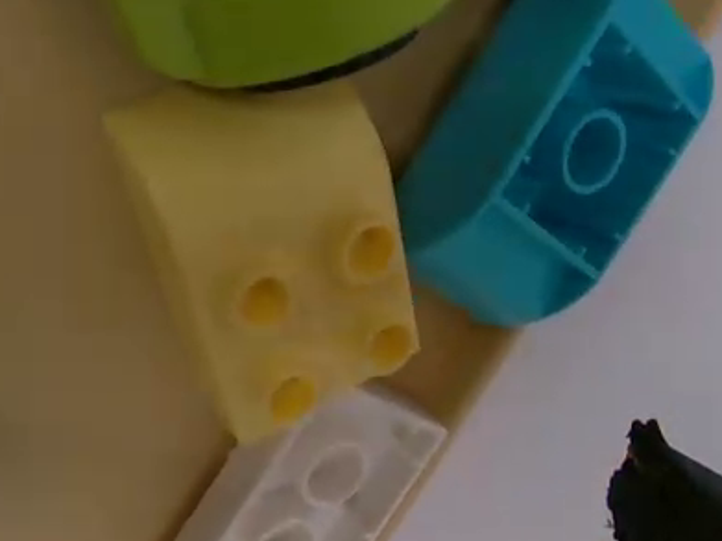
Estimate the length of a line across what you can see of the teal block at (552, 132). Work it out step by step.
Actual span ≈ 3.7 cm
Endpoints: (463, 77), (654, 195)
Span in pixels = √((654 − 463)² + (195 − 77)²) = 225 px
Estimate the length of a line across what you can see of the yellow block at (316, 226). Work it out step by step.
Actual span ≈ 3.2 cm
Endpoints: (174, 280), (394, 198)
Span in pixels = √((394 − 174)² + (280 − 198)²) = 235 px
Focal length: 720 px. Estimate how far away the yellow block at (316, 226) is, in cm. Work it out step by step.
Distance from the camera = focal length × actual span / span in pixels = 720 × 3.2 / 235 = 9.8 cm
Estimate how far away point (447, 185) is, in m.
0.111
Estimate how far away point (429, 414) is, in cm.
13.4
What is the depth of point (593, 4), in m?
0.104
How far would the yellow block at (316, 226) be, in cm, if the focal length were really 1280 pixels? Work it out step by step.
Distance from the camera = focal length × actual span / span in pixels = 1280 × 3.2 / 235 = 17.4 cm
